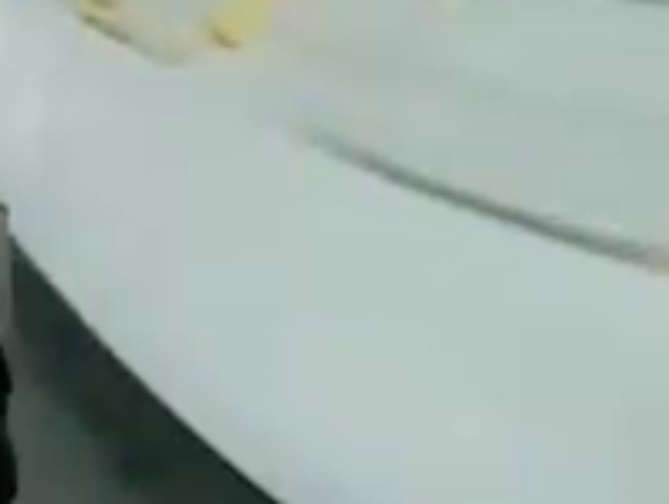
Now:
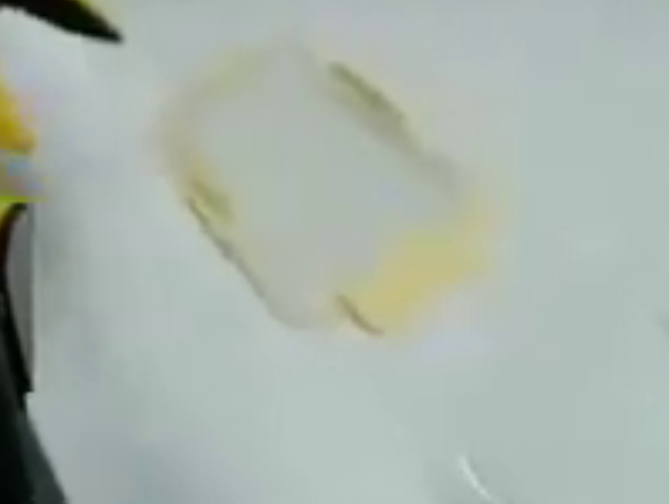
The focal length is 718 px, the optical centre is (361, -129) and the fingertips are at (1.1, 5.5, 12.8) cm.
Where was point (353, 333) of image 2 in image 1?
[218, 51]
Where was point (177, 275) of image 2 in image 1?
[80, 64]
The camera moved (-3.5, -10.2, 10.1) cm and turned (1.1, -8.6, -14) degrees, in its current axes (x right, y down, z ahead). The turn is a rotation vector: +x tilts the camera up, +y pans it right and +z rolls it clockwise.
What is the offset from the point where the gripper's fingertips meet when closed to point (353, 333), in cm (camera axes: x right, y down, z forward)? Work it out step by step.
In image 1: (218, 51)
Lens distortion: too large to triangulate
Estimated depth ~ 24.3 cm
Right of the camera ~ -0.3 cm
Down from the camera ~ 18.3 cm
Offset = (right, down, depth) - fingertips = (-0.3, 18.3, 24.3) - (1.1, 5.5, 12.8) = (-1.4, 12.8, 11.5) cm
Would closing now pinch that exact spot? no
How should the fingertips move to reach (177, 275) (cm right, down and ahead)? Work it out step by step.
In image 1: (80, 64)
Lens distortion: too large to triangulate
Estimated depth ~ 27.9 cm
Right of the camera ~ -8.3 cm
Down from the camera ~ 18.2 cm
Offset = (right, down, depth) - fingertips = (-8.3, 18.2, 27.9) - (1.1, 5.5, 12.8) = (-9.4, 12.7, 15.1) cm
Would closing now pinch that exact spot? no
